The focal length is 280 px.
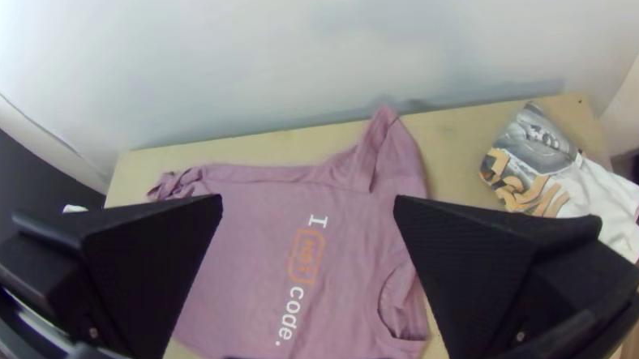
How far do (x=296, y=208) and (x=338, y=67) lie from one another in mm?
241

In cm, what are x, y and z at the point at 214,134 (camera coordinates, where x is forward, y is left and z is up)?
(61.7, 24.7, 10.1)

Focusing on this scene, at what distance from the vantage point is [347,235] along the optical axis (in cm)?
41.1

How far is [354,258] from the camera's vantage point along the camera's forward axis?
1.287ft

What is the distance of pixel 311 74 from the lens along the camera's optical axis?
1.440 feet

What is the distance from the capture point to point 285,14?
1.102ft

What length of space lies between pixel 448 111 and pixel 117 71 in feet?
2.10

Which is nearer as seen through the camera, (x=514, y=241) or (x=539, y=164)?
(x=514, y=241)

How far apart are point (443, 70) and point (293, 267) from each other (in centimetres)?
40.4

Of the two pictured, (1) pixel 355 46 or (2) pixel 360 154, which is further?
(2) pixel 360 154

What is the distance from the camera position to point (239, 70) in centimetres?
43.7

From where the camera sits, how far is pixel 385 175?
0.43m

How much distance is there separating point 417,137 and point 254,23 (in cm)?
31.1

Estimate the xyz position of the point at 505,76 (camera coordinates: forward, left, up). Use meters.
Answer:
(0.406, -0.349, 0.173)

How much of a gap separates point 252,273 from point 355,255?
172mm

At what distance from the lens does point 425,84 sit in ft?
1.46

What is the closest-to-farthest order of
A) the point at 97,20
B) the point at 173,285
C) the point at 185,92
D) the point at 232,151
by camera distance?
the point at 173,285 → the point at 97,20 → the point at 185,92 → the point at 232,151

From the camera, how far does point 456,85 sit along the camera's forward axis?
43.9 cm

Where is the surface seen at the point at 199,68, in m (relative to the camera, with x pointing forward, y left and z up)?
(0.432, 0.213, 0.191)

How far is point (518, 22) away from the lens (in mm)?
300

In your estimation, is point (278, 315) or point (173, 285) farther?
point (278, 315)

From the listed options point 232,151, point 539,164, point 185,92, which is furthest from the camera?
point 232,151

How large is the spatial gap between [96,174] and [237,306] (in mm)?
1143
